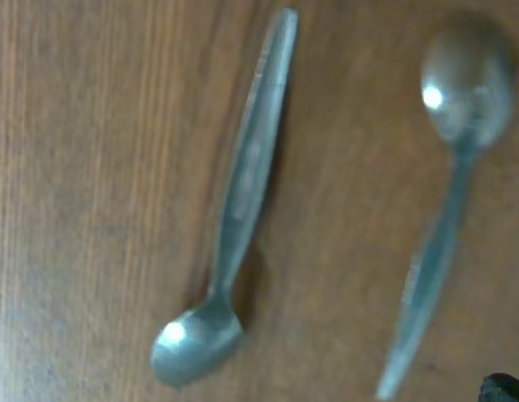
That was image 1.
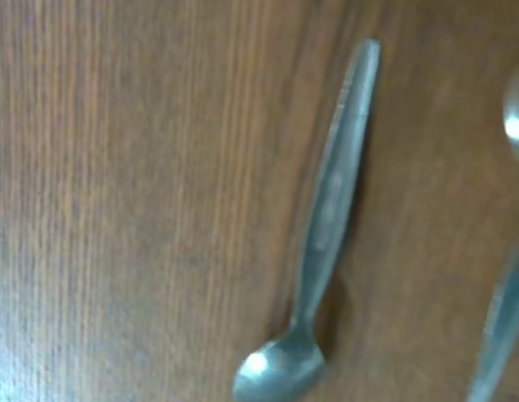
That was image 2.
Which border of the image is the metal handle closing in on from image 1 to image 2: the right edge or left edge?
right edge

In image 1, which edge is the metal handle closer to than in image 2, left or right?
left

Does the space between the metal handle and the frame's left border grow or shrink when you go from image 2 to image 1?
shrink

